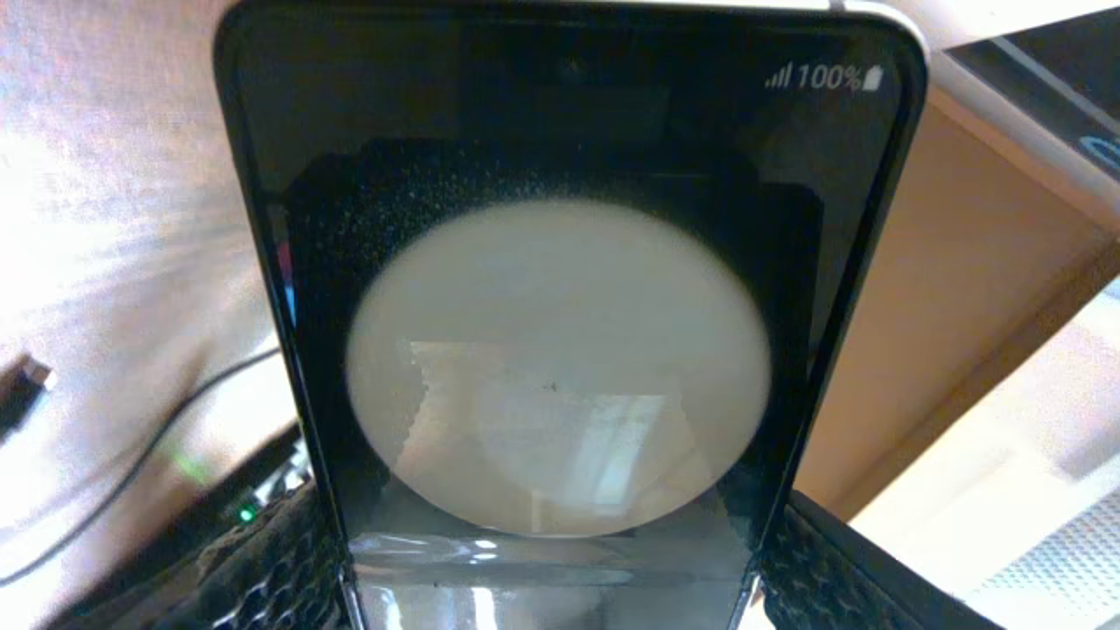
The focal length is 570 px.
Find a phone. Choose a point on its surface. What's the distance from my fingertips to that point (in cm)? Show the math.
Where the fingertips would meet: pixel (555, 517), depth ~ 9.5 cm
Phone: pixel (569, 184), depth ~ 6.4 cm
Forward = object depth - fingertip depth = 6.4 - 9.5 = -3.1 cm
Right of the fingertips ~ 0.2 cm
Down from the fingertips ~ -4.9 cm
Straight-line distance = sqrt(forward**2 + right**2 + down**2) = sqrt((-3.1)**2 + 0.2**2 + (-4.9)**2) = 5.8 cm
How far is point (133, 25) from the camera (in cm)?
16.4
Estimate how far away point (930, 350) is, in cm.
87.6
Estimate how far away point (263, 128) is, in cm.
6.1
